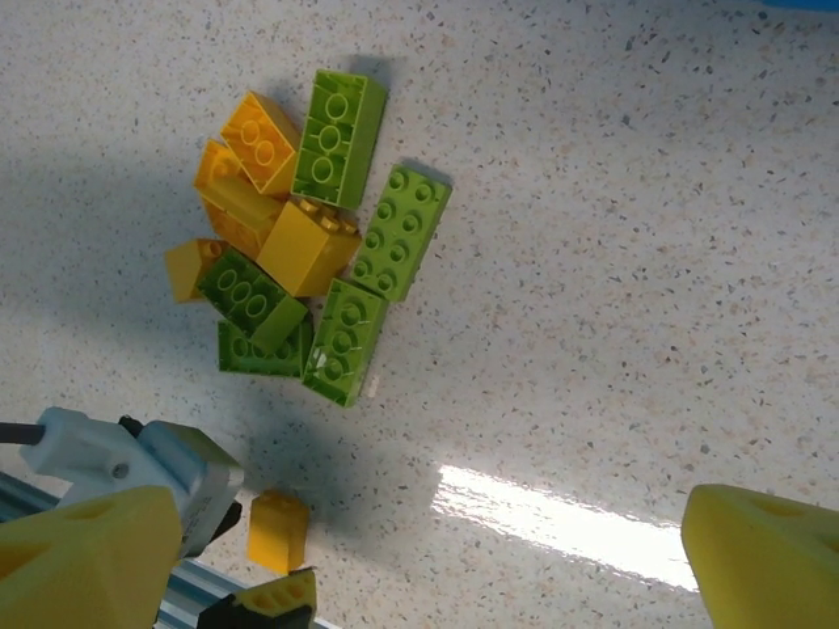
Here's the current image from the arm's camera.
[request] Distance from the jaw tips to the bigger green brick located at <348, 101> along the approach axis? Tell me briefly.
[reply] About 0.207 m.
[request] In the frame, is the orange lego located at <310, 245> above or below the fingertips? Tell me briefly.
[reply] The orange lego located at <310, 245> appears above the fingertips in the frame.
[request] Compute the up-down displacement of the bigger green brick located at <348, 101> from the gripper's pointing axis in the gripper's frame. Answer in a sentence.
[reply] Go 0.057 m up.
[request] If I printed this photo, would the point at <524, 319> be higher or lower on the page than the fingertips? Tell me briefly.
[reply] The point at <524, 319> is higher in the photo.
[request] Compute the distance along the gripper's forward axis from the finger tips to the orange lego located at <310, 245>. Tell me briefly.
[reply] 0.177 m forward.
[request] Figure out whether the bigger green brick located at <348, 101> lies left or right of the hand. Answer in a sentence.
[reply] I'm going with left.
